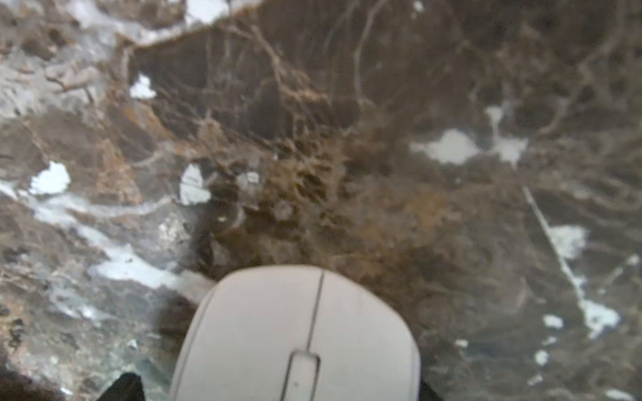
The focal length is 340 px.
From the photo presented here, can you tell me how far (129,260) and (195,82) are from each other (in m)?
0.049

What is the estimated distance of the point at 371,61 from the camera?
7.7 cm

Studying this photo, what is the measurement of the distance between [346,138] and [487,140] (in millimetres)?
32

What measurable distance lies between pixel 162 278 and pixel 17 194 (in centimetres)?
4.5

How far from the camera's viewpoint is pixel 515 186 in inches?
3.44

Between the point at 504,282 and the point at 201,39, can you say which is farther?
the point at 504,282

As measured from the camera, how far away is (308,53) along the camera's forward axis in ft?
0.249

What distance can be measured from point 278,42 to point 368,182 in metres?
0.037

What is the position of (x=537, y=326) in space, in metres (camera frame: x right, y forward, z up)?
(0.055, 0.098, -0.031)

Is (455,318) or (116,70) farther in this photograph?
(455,318)

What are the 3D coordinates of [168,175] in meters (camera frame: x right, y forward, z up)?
(-0.039, 0.081, 0.006)

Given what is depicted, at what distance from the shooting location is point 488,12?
7.7cm

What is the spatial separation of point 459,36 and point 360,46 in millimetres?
21

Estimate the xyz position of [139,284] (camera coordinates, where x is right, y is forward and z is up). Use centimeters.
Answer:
(-5.2, 8.9, -2.2)

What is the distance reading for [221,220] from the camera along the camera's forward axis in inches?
3.36

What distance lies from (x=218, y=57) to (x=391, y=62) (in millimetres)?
39

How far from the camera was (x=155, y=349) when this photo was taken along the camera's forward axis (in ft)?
0.313

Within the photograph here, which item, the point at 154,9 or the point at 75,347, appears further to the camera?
the point at 75,347

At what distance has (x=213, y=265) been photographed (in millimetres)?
89

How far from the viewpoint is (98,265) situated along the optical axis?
87mm

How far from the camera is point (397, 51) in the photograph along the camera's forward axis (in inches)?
3.04
